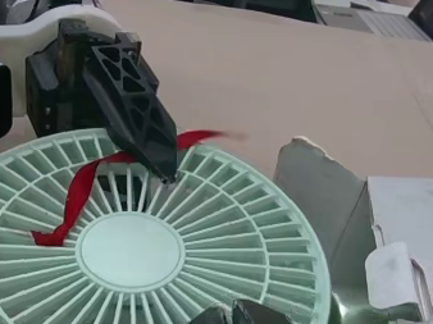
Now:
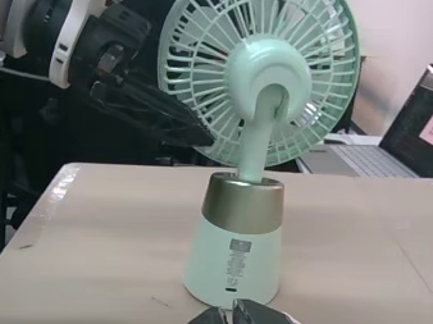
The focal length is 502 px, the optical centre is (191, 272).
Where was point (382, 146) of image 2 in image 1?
[412, 17]
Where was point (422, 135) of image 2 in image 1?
out of view
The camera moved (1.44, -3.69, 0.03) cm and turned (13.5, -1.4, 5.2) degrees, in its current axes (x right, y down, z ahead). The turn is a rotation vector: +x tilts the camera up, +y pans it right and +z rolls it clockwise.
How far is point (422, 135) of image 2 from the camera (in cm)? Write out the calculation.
Same point in image 1: out of view, so can't triangulate
Depth by eye ≈ 96.6 cm
